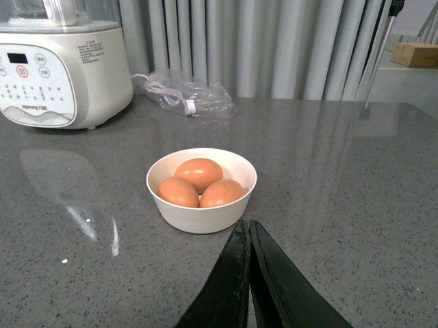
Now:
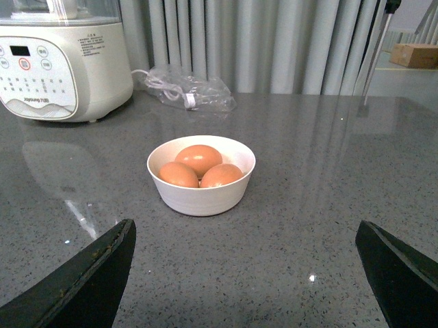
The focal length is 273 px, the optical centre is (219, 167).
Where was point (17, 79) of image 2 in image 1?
[15, 86]
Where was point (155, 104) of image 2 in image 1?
[155, 109]
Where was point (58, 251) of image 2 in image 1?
[55, 271]
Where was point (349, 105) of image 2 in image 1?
[351, 112]
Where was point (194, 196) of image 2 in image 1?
[194, 215]
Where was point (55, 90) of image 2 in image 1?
[53, 98]
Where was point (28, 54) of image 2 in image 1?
[26, 61]
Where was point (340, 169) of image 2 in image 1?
[342, 182]
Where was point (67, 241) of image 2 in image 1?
[64, 260]
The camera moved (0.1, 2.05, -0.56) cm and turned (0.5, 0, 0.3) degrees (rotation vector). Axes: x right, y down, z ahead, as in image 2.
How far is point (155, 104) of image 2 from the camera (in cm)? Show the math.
Match in image 1: (155, 109)
Lens distortion: small
Corrected for the turn = (155, 109) rotated by (-0.5, 0, -0.3) degrees = (155, 112)
Disparity in y = 112 − 104 = 8 px, too small to triangulate
Depth by eye ≈ 62.0 cm
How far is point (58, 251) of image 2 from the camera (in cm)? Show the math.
Match in image 1: (55, 271)
Lens distortion: small
Corrected for the turn = (55, 271) rotated by (-0.5, 0, -0.3) degrees = (55, 275)
Disparity in y = 275 − 251 = 24 px
Pixels from centre = 275 − 167 = 108 px
Depth = (focal length × move down − pixels from centre × move ahead) / disparity = (273 × 2.05 − 108 × (-0.56)) / 24 = (559.65 − (-60.48)) / 24 = 620.13 / 24 = 25.8 cm
